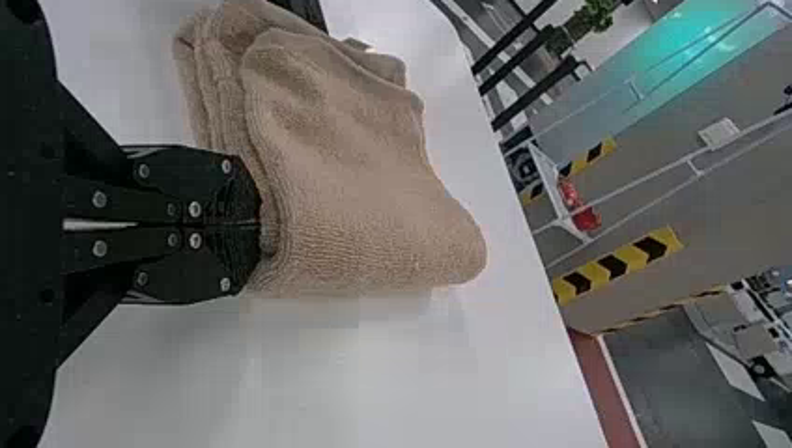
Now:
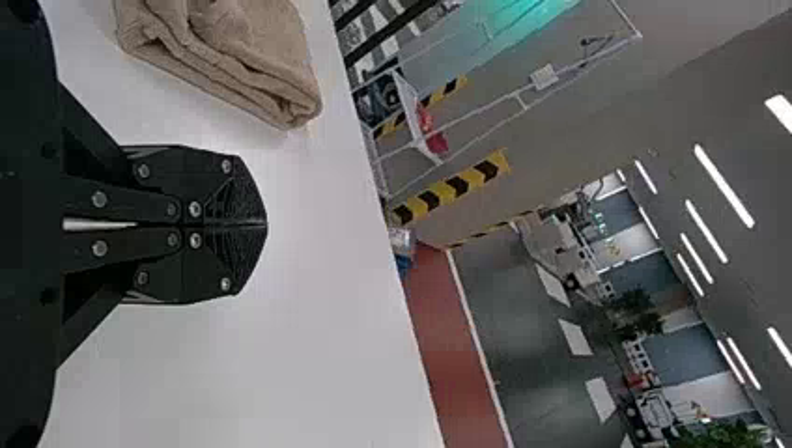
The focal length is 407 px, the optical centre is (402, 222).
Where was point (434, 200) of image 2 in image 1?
[583, 283]
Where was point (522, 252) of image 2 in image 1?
[689, 331]
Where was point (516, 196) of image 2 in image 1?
[690, 276]
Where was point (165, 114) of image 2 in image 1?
[325, 368]
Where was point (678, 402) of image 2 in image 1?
out of view
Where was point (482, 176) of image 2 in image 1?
[645, 255]
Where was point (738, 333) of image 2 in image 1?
out of view
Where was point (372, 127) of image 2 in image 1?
hidden
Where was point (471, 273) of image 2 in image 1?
[629, 361]
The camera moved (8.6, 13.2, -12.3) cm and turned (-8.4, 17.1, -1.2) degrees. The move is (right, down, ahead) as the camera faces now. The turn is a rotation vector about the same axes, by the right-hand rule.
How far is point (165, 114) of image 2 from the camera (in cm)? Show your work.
Same point in image 1: (325, 368)
Lens distortion: small
With the camera's turn undone = (325, 368) rotated by (8.4, -17.1, 1.2) degrees = (191, 312)
Disparity in y = 312 - 114 = 198 px
Pixels from centre = 312 - 222 = 90 px
Depth = (focal length * move down - pixels from centre * move ahead) / disparity = (407 * 13.2 - 90 * (-12.3)) / 198 = (5372.4 - (-1107)) / 198 = 6479.4 / 198 = 32.7 cm
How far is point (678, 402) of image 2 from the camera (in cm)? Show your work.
Same point in image 1: out of view, so can't triangulate
Estimated depth ≈ 1179.7 cm
